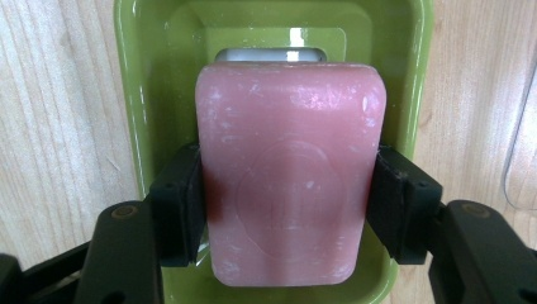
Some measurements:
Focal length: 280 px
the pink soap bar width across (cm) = 4.5
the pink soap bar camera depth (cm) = 6.5
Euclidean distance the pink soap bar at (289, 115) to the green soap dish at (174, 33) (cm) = 5.4
